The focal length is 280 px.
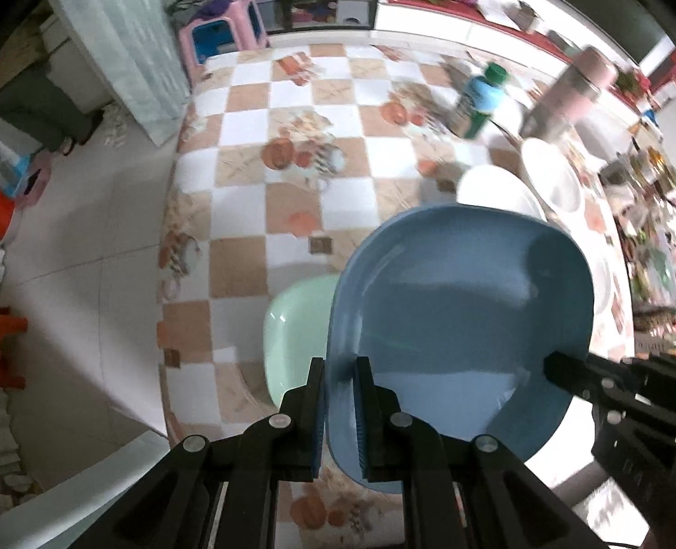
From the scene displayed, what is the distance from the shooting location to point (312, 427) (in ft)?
0.248

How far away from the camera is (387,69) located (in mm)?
372

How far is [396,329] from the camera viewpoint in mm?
133

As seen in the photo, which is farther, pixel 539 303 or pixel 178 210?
pixel 178 210

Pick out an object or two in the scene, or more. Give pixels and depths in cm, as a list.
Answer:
- mint-green plate (295, 322): 26.3 cm
- checked tablecloth (253, 177): 30.8 cm
- blue rounded-square plastic plate (460, 313): 13.3 cm

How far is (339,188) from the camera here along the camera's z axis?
31.3 centimetres

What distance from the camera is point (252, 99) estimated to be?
0.338m

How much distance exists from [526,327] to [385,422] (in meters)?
0.108

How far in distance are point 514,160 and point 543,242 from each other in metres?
0.329

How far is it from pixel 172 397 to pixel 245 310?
0.131 meters

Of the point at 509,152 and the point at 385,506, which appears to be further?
the point at 509,152

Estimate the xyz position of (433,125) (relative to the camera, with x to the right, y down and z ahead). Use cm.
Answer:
(13.6, -21.8, 34.7)

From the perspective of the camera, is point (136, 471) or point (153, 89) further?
point (153, 89)

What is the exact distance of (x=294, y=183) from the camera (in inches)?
12.23

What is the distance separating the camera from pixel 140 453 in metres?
0.550

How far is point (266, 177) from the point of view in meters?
0.310

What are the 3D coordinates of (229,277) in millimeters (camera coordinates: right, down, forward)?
(-114, 2, 279)

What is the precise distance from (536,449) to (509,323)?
0.076 meters
